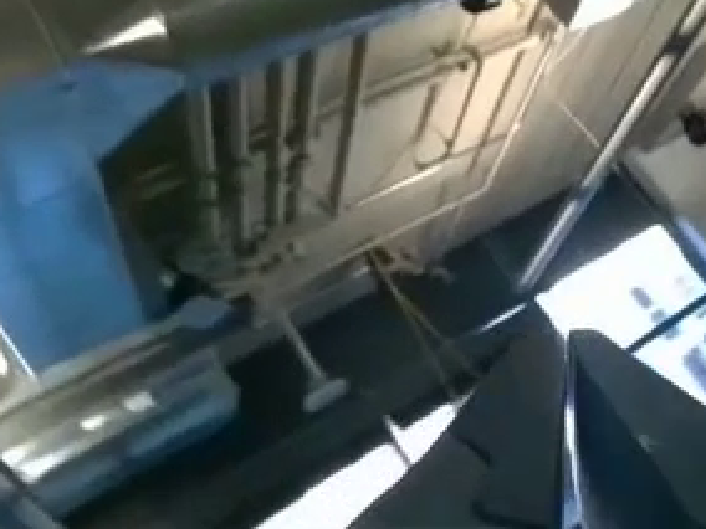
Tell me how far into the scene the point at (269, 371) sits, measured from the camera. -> 463.5 centimetres
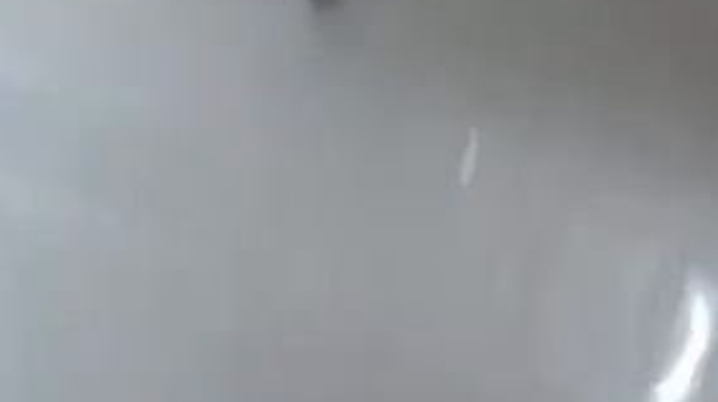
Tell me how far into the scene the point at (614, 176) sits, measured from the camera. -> 31.2 centimetres
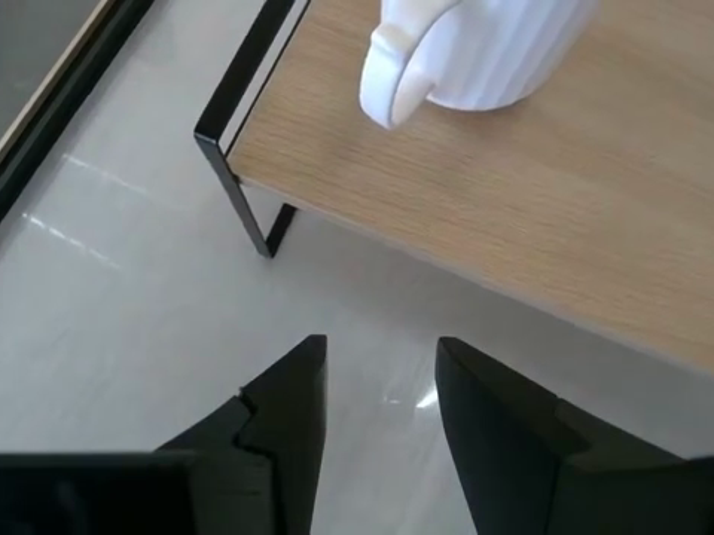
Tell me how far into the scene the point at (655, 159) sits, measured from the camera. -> 22.4 centimetres
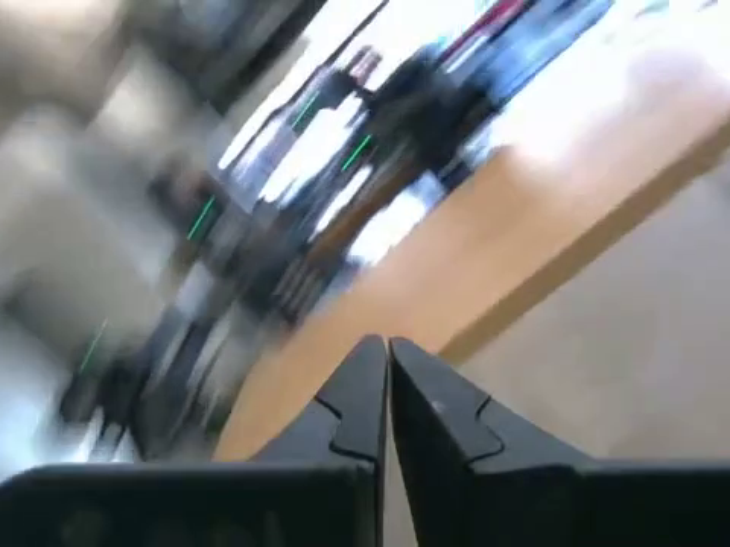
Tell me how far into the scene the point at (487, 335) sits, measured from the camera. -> 20.7 centimetres
